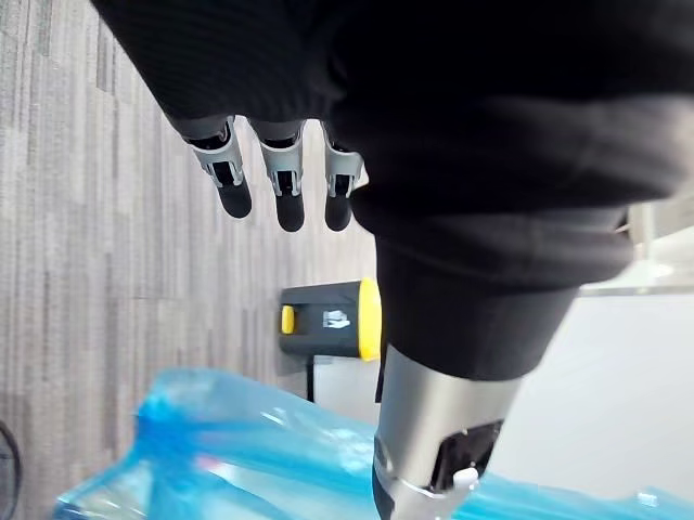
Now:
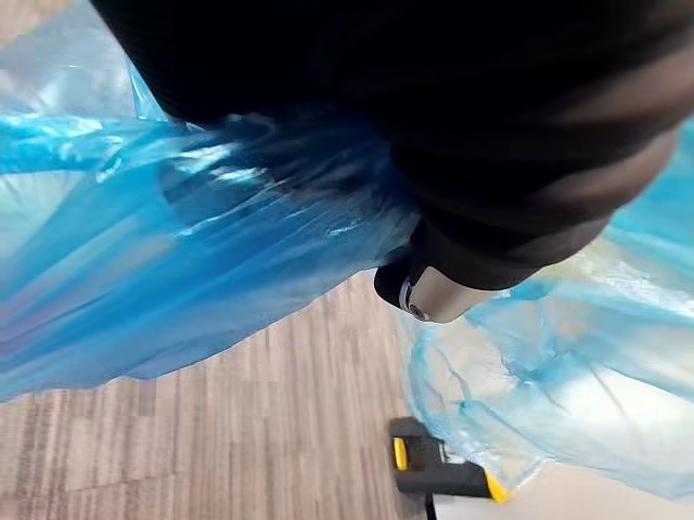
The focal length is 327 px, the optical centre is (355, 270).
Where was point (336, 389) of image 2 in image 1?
[217, 244]
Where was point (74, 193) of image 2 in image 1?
out of view
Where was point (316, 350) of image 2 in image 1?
[191, 194]
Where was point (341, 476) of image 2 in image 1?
[214, 330]
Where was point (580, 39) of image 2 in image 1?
on the gripper
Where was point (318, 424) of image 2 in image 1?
[187, 274]
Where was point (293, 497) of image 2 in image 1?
[145, 341]
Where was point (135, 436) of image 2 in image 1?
out of view
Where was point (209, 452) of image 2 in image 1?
[7, 270]
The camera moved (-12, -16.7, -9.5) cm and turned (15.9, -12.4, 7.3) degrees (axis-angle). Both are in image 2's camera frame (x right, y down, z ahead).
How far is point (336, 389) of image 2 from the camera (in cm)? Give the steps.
Same point in image 1: (217, 244)
Lens distortion: small
With the camera's turn undone = (217, 244) rotated by (-15.9, 12.4, -7.3) degrees = (296, 347)
Shift in y = 347 - 389 = -42 px
Pixels from centre = 347 - 270 = 77 px
Depth = (focal length * move down - pixels from centre * move ahead) / shift = (327 * (-16.7) - 77 * (-9.5)) / (-42) = (-5460.9 - (-731.5)) / (-42) = -4729.4 / (-42) = 112.6 cm
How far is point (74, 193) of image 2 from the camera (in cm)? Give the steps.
Same point in image 1: out of view, so can't triangulate
Depth: about 9.3 cm
